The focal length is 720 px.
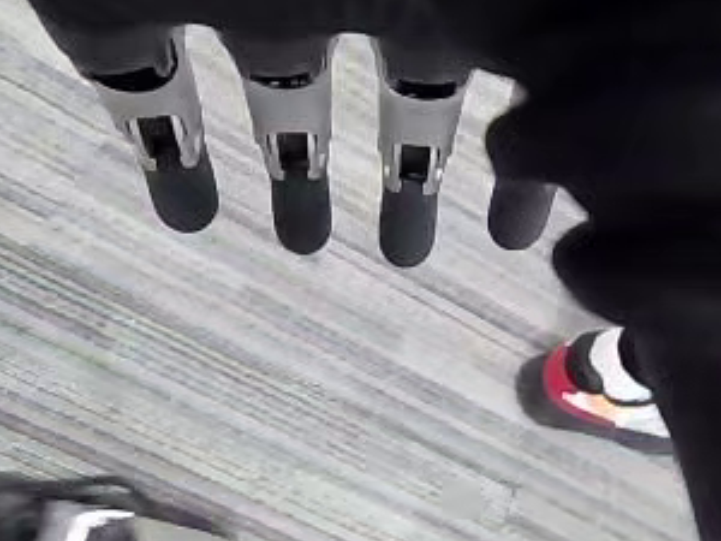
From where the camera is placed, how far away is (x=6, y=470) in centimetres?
53.1

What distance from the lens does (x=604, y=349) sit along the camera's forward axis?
62.8 cm

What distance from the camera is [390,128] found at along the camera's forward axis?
0.528ft

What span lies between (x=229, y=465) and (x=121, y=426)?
0.087 meters

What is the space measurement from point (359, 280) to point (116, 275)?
203 millimetres

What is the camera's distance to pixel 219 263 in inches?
24.43

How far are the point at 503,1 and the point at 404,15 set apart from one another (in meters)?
0.025

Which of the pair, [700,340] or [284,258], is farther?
[284,258]

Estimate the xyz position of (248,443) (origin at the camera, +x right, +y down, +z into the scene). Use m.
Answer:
(-0.089, 0.140, 0.581)

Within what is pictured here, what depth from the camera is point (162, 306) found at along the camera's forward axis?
0.595 metres

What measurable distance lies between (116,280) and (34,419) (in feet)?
0.397

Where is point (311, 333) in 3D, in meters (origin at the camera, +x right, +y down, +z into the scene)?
(-0.042, 0.055, 0.625)

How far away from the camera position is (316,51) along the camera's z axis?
0.458 ft

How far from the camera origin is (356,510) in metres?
0.590

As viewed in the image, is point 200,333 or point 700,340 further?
point 200,333

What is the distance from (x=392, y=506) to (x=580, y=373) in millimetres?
200

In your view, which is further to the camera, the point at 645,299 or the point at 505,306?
the point at 505,306

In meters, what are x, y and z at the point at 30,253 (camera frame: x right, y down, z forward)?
(-0.255, -0.011, 0.578)

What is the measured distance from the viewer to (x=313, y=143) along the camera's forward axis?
17.4 cm

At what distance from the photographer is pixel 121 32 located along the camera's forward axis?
0.359 feet
